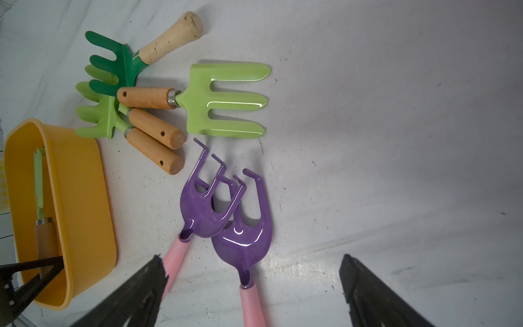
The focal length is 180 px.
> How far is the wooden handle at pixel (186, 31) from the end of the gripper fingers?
208 mm
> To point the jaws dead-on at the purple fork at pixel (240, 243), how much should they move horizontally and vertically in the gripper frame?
left 16 mm; down 64 mm
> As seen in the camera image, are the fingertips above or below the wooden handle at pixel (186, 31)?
below
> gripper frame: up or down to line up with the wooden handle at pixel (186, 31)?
up
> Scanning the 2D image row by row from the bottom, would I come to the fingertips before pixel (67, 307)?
no
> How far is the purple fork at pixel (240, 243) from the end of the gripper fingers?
97 mm
